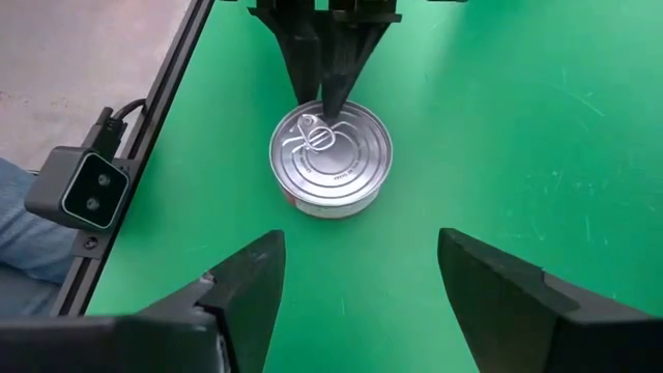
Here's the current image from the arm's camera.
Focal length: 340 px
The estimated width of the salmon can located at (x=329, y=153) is 8 cm.
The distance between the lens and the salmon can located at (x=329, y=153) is 22 cm.
